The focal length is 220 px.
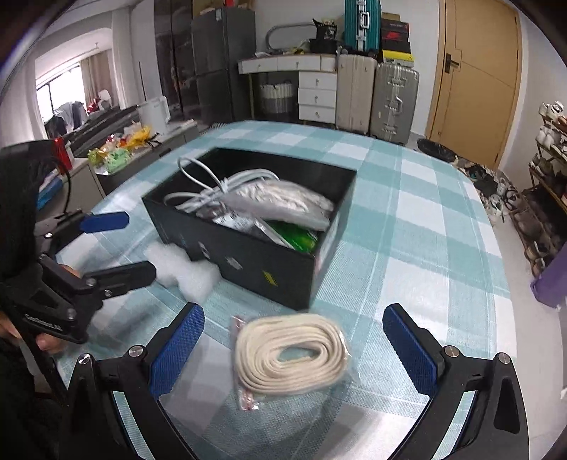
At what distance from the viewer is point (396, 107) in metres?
1.291

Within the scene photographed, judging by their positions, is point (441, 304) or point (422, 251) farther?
point (422, 251)

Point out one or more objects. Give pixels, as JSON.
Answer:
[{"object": "rope", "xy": [291, 354]}]

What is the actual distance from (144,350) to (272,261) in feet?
0.305

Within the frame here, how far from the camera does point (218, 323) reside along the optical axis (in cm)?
16.5

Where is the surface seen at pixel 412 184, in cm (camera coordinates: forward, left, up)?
(32.1, -20.1, 10.4)

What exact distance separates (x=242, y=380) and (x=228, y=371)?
2.0 cm

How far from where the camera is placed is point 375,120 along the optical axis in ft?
4.841

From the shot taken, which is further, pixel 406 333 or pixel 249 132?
pixel 249 132

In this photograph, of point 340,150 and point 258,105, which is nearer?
point 340,150

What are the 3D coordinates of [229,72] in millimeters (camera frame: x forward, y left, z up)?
(1560, 643, 1704)

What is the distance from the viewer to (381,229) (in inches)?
9.59

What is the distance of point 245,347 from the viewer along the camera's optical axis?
13.6 centimetres

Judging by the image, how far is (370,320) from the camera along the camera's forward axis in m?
0.167

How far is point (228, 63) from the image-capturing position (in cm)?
149.1

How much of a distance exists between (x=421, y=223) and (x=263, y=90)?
204.0cm

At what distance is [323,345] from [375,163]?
34.9 cm

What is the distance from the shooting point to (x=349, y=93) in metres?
1.402
